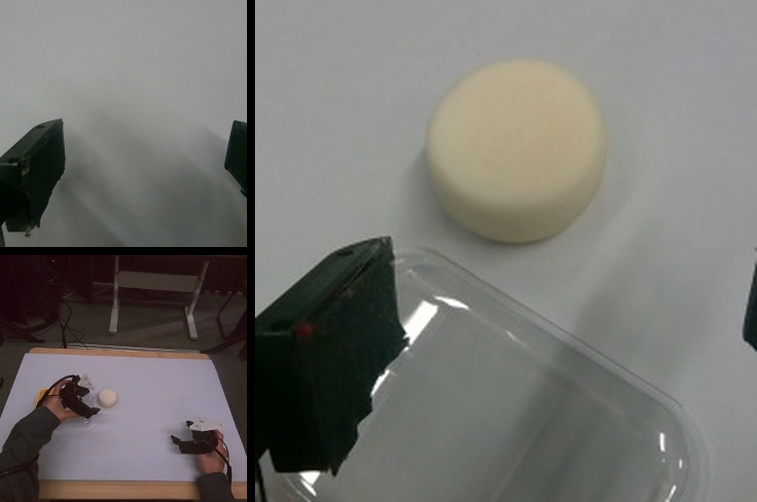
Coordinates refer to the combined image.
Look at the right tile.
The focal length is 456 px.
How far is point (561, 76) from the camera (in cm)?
16.4
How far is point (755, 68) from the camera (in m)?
0.20
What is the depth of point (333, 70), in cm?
22.1
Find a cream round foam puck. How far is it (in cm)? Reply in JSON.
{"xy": [521, 147], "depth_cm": 15.5}
